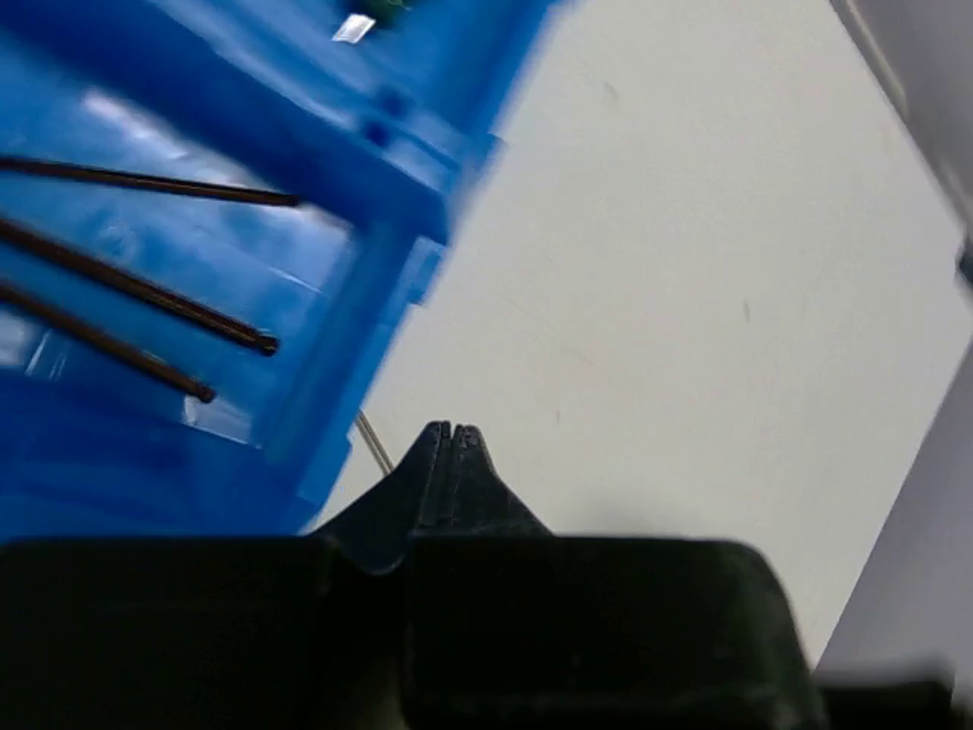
Q: Left or right: where is the blue bin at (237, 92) relative to the jaws?
A: left
Q: Along the approach axis only, how far from the fingertips to the hex key at (28, 242)? Measure in inches.
A: 4.0 inches
Q: If I wanted my jaws lined up with the hex key at (28, 242), how far would I slide sideways? Measure in inches.
A: left 6.7 inches
Q: What depth does the camera see the blue bin at? Measure in inches.
A: 7.6 inches
